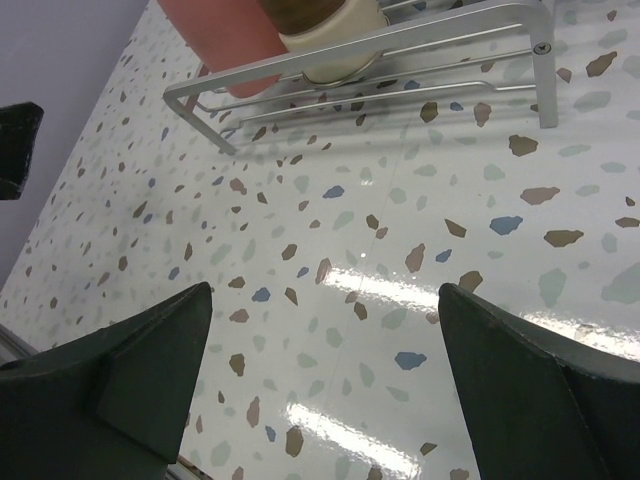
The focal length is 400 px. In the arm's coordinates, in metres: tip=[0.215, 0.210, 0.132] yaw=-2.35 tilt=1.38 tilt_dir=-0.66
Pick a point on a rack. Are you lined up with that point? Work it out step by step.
Rack: at (465, 24)
Where the gripper would land if lowered vertically: (427, 351)
Offset right in the image: about 0.069 m
Offset up in the image: about 0.141 m
Image right, in the arm's axes = (cos(yaw), sin(yaw)) = (cos(-2.35), sin(-2.35)) = (-0.703, -0.711)
Image up, in the arm's axes = (-sin(yaw), cos(yaw)) = (0.711, -0.703)
Move = offset right * image right + offset up * image up = 0.069 * (-0.703, -0.711) + 0.141 * (0.711, -0.703) = (0.052, -0.148) m
Target = tip + move = (0.215, 0.210) + (0.052, -0.148) = (0.267, 0.062) m
Length of the move = sqrt(0.052^2 + (-0.148)^2) = 0.157 m
Lined up (within 0.02 m)? 0.157 >= 0.02, so no
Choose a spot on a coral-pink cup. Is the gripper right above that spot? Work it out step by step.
Coral-pink cup: at (230, 34)
Where the gripper would land if lowered vertically: (427, 351)
Offset right in the image: about -0.090 m
Offset up in the image: about 0.228 m
Image right, in the arm's axes = (cos(yaw), sin(yaw)) = (cos(-2.35), sin(-2.35)) = (-0.703, -0.711)
Image up, in the arm's axes = (-sin(yaw), cos(yaw)) = (0.711, -0.703)
Move = offset right * image right + offset up * image up = -0.090 * (-0.703, -0.711) + 0.228 * (0.711, -0.703) = (0.225, -0.096) m
Target = tip + move = (0.215, 0.210) + (0.225, -0.096) = (0.440, 0.114) m
Length of the move = sqrt(0.225^2 + (-0.096)^2) = 0.245 m
Lined up (within 0.02 m)? 0.245 >= 0.02, so no
